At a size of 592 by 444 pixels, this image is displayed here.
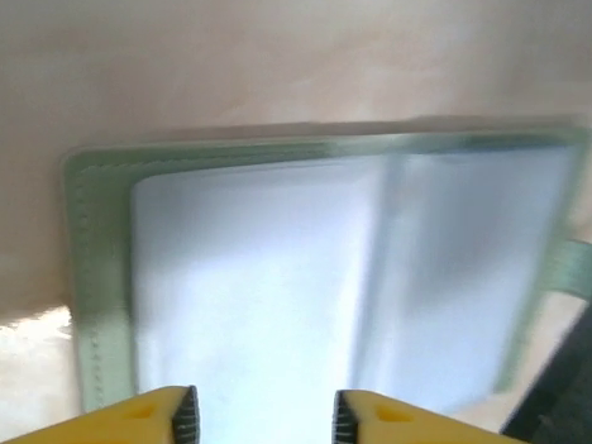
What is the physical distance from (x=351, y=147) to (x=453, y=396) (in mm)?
117

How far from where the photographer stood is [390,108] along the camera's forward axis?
0.407 feet

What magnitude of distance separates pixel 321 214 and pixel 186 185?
3.4 centimetres

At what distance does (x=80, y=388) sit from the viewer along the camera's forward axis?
110 mm

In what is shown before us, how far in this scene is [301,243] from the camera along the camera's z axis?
0.399 feet

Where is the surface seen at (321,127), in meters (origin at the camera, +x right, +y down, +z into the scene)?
(0.006, -0.022, 0.116)

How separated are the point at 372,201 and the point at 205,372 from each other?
59 millimetres

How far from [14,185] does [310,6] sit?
0.068 meters

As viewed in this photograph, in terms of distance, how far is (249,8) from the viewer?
0.097 m

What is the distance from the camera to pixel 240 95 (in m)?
0.103

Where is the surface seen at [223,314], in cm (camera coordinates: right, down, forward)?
(-1.7, 2.2, 11.7)

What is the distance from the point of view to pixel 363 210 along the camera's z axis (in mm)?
125

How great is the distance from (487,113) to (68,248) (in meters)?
0.114

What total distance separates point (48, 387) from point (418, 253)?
0.330 ft

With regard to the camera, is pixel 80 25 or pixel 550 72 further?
pixel 550 72

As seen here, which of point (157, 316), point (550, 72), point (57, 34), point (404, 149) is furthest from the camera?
point (550, 72)

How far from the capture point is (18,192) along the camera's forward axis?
0.088m

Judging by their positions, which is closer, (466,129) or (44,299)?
(44,299)

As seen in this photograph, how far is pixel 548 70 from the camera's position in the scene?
0.484ft

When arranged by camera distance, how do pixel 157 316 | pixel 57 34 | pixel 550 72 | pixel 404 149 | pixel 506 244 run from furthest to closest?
pixel 506 244 → pixel 550 72 → pixel 404 149 → pixel 157 316 → pixel 57 34

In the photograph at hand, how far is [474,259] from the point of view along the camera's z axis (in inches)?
6.33

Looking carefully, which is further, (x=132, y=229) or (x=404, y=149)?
(x=404, y=149)

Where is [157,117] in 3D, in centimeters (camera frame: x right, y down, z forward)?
(-2.7, -2.1, 9.6)
